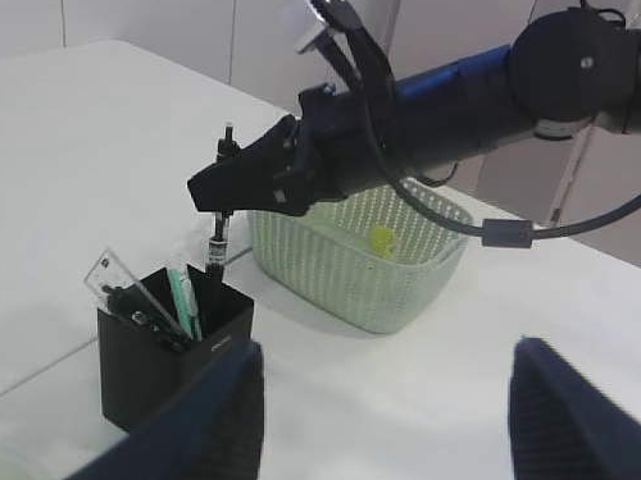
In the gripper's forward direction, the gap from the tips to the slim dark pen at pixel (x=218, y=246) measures 31.5 centimetres.
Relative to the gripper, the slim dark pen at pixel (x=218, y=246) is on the left.
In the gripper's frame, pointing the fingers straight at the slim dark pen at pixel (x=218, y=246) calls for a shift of 11.9 centimetres left and 10.9 centimetres down.
